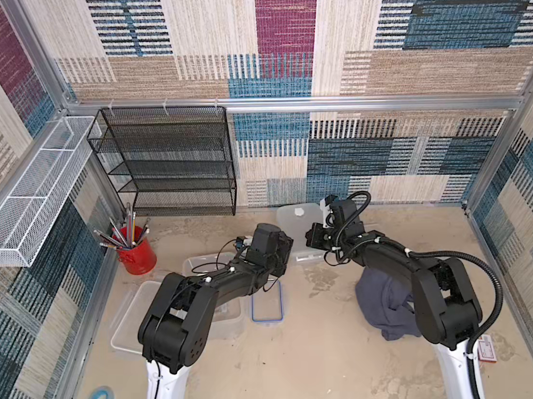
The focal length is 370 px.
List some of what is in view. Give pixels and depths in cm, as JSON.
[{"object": "red pen cup", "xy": [138, 254], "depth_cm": 101.2}, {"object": "black mesh shelf rack", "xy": [169, 157], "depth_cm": 110.4}]
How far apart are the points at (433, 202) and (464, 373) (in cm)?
76.9
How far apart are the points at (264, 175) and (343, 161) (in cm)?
25.2
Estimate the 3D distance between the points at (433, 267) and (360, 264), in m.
0.19
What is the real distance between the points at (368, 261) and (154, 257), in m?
0.66
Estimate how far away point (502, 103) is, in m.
0.98
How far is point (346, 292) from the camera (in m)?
1.03
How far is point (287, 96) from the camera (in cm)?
96.2
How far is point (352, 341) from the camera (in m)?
0.93
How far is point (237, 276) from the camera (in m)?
0.72
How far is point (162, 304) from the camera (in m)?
0.58
